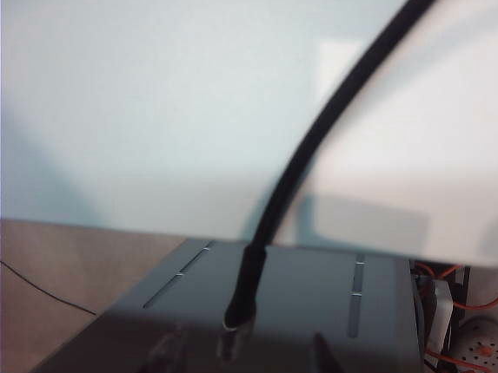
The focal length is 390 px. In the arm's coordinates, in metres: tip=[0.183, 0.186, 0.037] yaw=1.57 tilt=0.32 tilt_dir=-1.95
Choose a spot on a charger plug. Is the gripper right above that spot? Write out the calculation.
Charger plug: pixel (231, 330)
Where the gripper would land: (258, 313)
Offset right in the image ≈ -0.008 m
Offset up in the image ≈ -0.007 m
Image right, in the arm's axes = (cos(yaw), sin(yaw)) = (cos(1.57), sin(1.57)) = (0.001, 1.000)
Image up, in the arm's axes = (-sin(yaw), cos(yaw)) = (-1.000, 0.001)
Move = offset right · image right + offset up · image up = -0.008 · (0.001, 1.000) + (-0.007) · (-1.000, 0.001) = (0.007, -0.008) m
New position = tip + move = (0.183, 0.186) + (0.007, -0.008) = (0.190, 0.178) m
Distance to move = √(0.007² + (-0.008)²) = 0.011 m
Lined up (within 0.02 m)? 0.011 < 0.02, so yes
